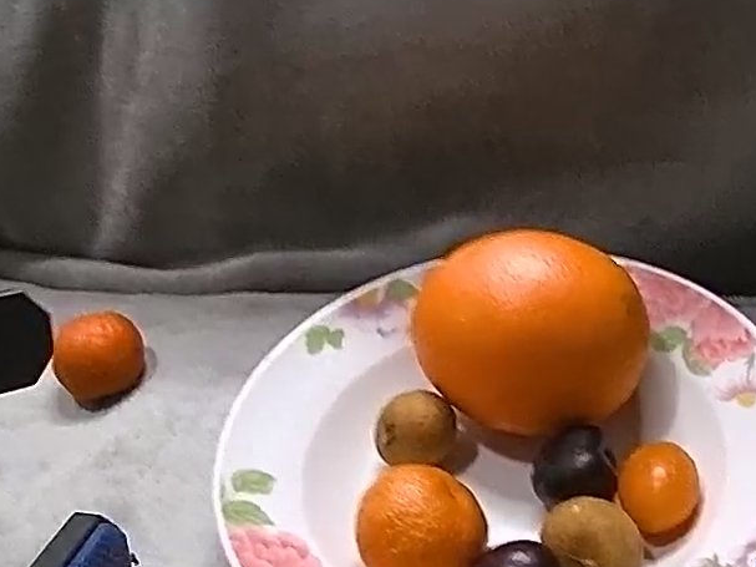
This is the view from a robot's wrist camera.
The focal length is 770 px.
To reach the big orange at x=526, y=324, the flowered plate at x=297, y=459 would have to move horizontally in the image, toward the right.
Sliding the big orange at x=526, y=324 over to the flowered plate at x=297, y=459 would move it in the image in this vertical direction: down.
